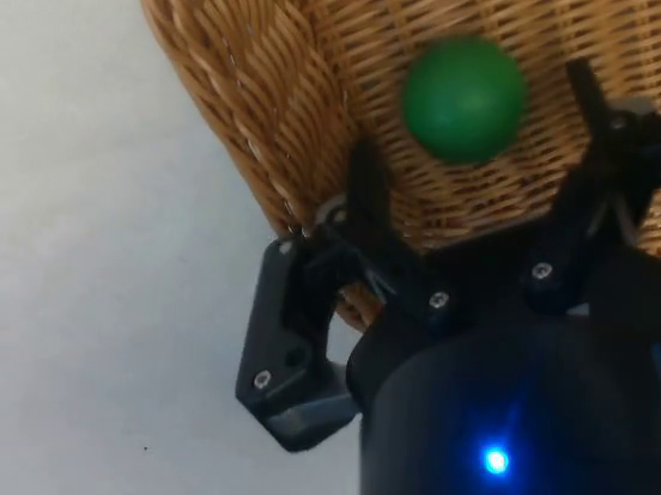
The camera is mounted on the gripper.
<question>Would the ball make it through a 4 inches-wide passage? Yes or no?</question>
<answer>Yes</answer>
